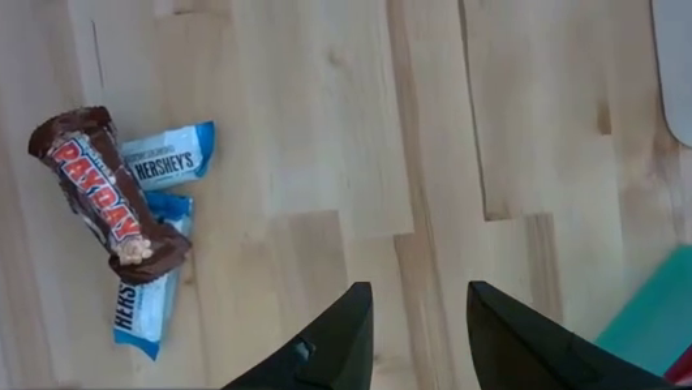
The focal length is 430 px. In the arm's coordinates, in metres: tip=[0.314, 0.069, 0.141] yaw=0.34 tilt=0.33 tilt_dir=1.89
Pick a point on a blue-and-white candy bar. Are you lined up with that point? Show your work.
Blue-and-white candy bar: pixel (167, 158)
Where the gripper would land: (407, 255)
Gap right in the picture ≈ -0.132 m
Gap up in the picture ≈ 0.056 m
Picture right, in the arm's axes = (cos(yaw), sin(yaw)) = (cos(0.34), sin(0.34)) = (0.943, 0.333)
Picture up, in the arm's axes = (-sin(yaw), cos(yaw)) = (-0.333, 0.943)
Move = gap right * picture right + gap up * picture up = -0.132 * (0.943, 0.333) + 0.056 * (-0.333, 0.943) = (-0.143, 0.009) m
Target = tip + move = (0.314, 0.069) + (-0.143, 0.009) = (0.171, 0.078) m
Distance to move = sqrt((-0.143)^2 + 0.009^2) = 0.143 m
Lined up (within 0.02 m)? 0.143 >= 0.02, so no
